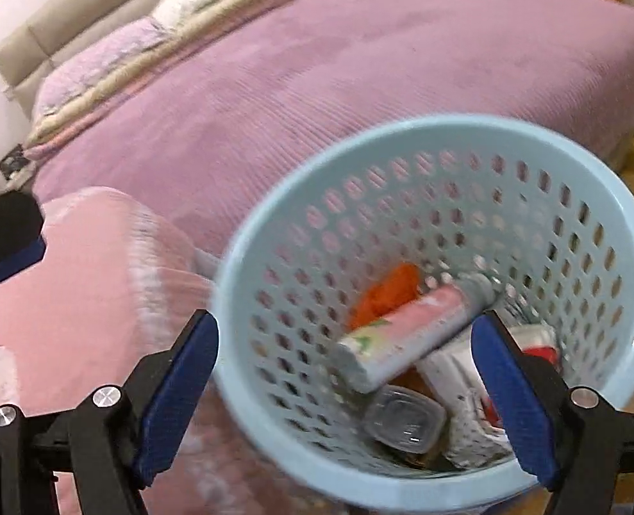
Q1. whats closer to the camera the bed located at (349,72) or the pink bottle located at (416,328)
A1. pink bottle

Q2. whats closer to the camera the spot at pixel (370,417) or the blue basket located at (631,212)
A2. blue basket located at (631,212)

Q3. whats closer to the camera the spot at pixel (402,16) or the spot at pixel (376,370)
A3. spot at pixel (376,370)

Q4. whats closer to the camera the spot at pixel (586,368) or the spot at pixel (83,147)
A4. spot at pixel (586,368)

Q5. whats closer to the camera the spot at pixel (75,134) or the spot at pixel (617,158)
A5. spot at pixel (617,158)

